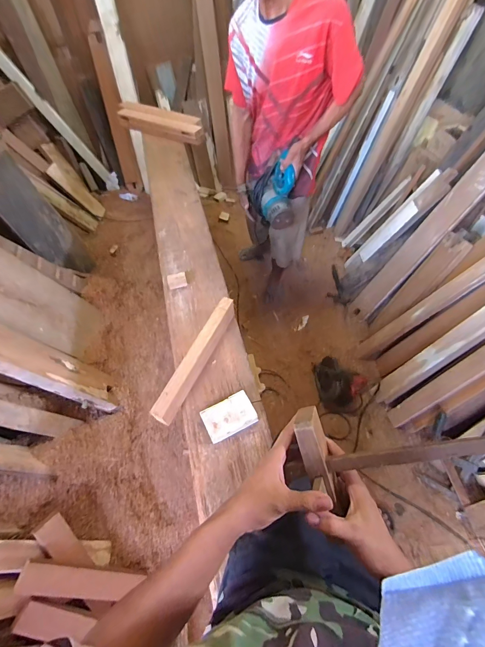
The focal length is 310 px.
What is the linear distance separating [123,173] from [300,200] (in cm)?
160.9

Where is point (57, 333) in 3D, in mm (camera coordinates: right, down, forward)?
(-704, 38, 1162)

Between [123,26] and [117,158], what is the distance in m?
0.77

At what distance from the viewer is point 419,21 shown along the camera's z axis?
1.50 metres

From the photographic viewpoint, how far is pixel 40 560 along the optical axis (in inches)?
33.53

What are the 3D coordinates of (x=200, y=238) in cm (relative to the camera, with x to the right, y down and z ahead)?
(-15.8, -31.6, 114.2)

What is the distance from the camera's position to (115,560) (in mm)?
992

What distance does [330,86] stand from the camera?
41.12 inches

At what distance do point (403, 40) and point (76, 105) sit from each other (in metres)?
2.01

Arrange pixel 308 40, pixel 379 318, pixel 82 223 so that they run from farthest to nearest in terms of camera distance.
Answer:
pixel 82 223 > pixel 379 318 > pixel 308 40

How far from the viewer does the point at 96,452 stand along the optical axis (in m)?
1.08

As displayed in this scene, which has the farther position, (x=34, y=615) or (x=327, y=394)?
(x=327, y=394)

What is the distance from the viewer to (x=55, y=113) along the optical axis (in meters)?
2.07

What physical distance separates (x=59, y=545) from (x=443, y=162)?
6.998 ft

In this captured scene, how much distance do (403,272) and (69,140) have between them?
238.0cm

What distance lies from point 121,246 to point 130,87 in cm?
99.7

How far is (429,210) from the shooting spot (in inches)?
59.22

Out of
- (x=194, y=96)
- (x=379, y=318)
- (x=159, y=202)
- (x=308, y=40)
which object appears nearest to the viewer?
(x=308, y=40)

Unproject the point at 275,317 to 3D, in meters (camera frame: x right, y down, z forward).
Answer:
(0.187, -0.032, 1.729)

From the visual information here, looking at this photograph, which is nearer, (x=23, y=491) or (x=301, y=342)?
(x=23, y=491)

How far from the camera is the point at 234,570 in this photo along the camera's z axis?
1.627 feet

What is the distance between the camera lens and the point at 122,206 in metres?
2.37

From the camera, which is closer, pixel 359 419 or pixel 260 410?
pixel 260 410
